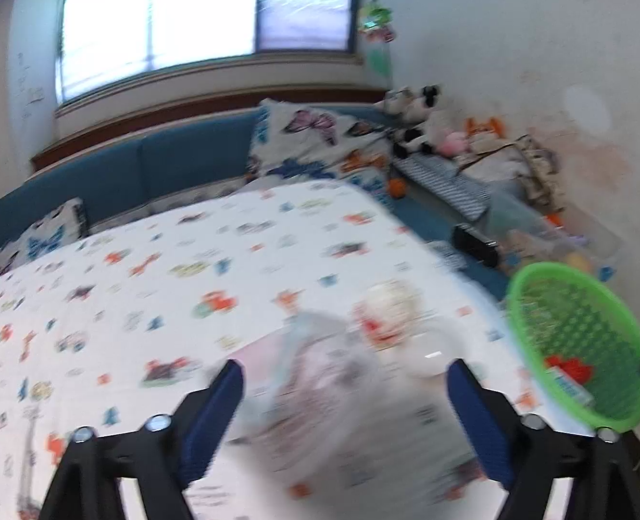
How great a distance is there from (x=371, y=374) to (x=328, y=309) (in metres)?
0.108

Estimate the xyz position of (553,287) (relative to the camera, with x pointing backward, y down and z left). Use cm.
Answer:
(-35.0, 3.5, -35.6)

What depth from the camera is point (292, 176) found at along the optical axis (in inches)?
43.04

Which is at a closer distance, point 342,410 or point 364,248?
point 342,410

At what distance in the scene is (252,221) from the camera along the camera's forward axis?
0.435 metres

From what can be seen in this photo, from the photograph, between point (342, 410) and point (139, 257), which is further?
point (139, 257)

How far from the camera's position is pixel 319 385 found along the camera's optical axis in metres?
0.187

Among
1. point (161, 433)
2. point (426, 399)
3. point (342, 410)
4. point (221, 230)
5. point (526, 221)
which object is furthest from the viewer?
point (526, 221)

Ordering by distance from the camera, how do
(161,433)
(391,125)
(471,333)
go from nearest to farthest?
(161,433) → (471,333) → (391,125)

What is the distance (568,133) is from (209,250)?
1094 millimetres

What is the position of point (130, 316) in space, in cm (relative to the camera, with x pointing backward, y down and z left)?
(-27.6, 5.8, 21.2)

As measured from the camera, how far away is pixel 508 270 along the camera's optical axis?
2.529 feet

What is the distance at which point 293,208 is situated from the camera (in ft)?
1.538

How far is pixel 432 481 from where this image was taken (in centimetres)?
15.1

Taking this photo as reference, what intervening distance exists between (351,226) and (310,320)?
24.1 cm

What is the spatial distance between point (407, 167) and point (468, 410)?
127.0cm

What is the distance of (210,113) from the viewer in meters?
1.255

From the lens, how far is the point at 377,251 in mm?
372

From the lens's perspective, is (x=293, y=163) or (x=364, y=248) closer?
(x=364, y=248)

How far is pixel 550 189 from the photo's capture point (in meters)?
0.726

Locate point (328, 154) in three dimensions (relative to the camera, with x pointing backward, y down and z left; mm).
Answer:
(-1116, -415, -27)

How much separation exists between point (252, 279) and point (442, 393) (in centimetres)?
22.8

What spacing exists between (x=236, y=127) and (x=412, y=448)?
1197mm
